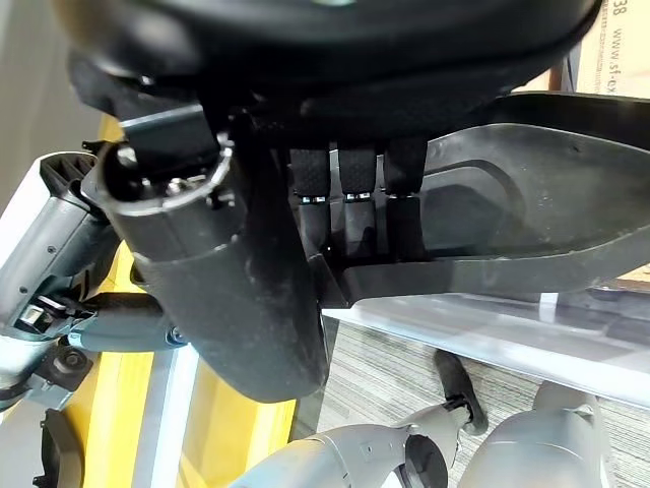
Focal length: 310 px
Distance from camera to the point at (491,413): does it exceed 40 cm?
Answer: Yes.
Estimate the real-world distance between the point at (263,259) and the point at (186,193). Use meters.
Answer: Around 0.020 m.
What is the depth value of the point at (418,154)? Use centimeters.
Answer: Around 10.4 cm.
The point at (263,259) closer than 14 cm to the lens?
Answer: Yes.
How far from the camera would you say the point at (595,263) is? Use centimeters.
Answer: Around 9.6 cm.
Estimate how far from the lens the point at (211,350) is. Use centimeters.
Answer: Around 7.4 cm.
